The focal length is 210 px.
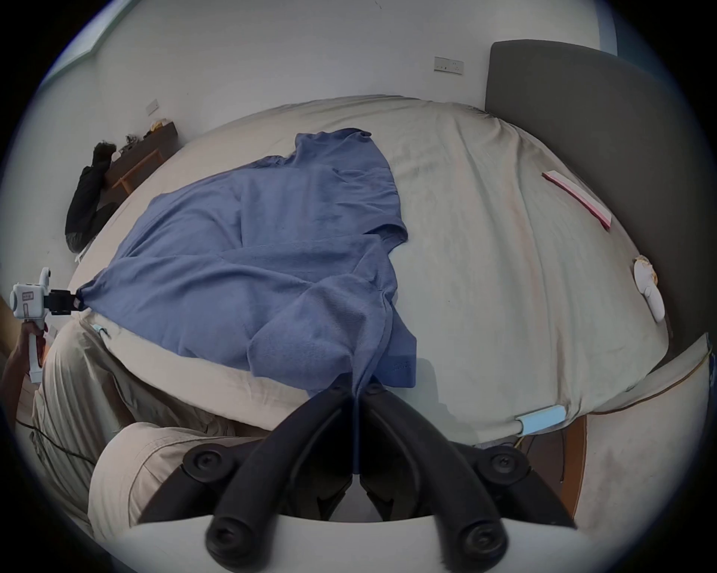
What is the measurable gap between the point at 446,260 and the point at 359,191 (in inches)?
6.01

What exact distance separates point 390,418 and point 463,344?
4.57 inches

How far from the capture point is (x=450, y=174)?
306 mm

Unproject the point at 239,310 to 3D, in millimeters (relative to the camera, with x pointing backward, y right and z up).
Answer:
(-169, -106, -22)

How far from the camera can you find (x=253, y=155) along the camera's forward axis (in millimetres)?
431

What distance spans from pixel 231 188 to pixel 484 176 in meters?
0.457

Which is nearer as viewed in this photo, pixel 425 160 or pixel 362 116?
pixel 425 160

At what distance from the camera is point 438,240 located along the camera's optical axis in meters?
0.221

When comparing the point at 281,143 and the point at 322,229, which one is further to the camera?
the point at 281,143

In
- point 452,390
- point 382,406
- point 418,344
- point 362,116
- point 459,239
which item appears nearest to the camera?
point 382,406

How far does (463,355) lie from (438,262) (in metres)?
0.096

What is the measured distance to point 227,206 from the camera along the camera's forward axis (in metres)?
0.277

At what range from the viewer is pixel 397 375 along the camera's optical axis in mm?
142

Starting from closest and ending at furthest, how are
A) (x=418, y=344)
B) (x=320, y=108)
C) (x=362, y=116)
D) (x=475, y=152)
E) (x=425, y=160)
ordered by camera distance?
(x=418, y=344) → (x=425, y=160) → (x=475, y=152) → (x=362, y=116) → (x=320, y=108)

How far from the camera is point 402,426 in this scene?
6.3cm

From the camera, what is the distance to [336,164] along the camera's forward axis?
320 millimetres

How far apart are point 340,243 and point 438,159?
29.3 cm

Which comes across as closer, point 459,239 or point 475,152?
point 459,239

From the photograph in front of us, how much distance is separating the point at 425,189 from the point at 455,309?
0.629 feet

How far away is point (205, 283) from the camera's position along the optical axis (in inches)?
7.51

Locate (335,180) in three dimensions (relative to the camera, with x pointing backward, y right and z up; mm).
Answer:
(-288, -35, 158)

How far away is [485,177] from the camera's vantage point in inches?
11.88

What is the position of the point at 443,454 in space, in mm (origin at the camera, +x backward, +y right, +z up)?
(-47, 25, -50)
